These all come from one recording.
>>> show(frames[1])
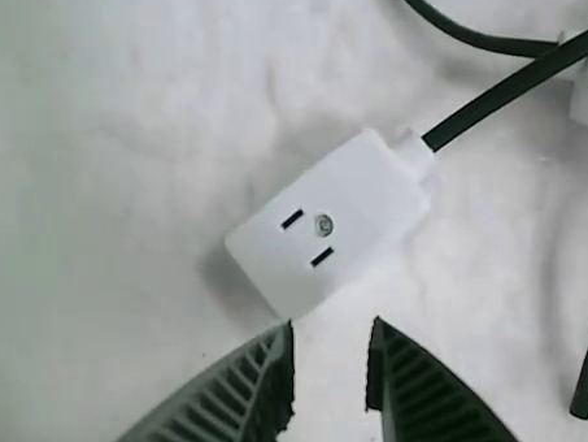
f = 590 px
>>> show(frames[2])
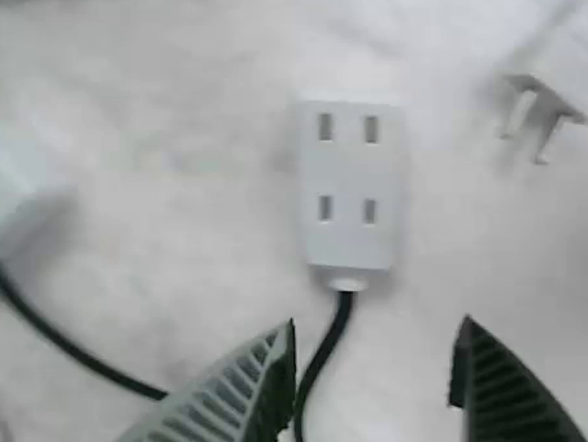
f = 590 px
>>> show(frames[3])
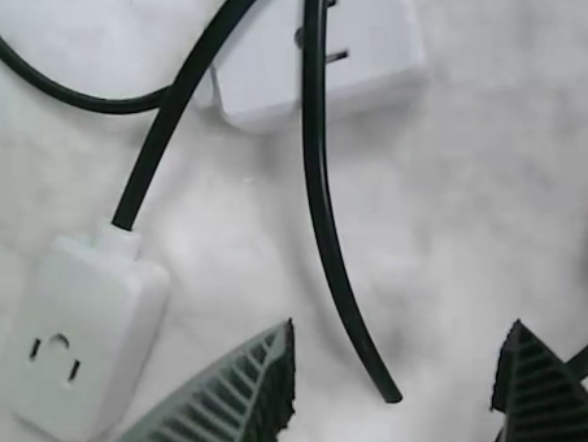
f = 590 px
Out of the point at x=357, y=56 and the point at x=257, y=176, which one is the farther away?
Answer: point at x=257, y=176
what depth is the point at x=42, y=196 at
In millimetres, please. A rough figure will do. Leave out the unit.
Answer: 151
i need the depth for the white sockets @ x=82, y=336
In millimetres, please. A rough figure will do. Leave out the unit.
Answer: 132
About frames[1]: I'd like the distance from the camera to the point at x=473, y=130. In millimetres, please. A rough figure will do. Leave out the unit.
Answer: 140
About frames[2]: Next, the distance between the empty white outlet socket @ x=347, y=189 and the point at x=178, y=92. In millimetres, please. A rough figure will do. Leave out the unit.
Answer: 52
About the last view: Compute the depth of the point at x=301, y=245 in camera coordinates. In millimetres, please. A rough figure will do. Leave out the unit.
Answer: 139
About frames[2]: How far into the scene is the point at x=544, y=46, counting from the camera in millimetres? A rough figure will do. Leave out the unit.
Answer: 147
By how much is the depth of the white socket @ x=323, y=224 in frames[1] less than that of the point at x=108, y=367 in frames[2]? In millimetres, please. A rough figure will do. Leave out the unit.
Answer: 56
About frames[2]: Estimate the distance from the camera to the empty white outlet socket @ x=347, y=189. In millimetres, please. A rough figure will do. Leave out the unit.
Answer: 161
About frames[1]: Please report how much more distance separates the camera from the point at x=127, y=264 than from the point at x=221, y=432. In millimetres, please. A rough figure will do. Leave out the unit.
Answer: 62
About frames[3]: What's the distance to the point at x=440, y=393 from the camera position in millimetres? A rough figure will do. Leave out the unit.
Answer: 136
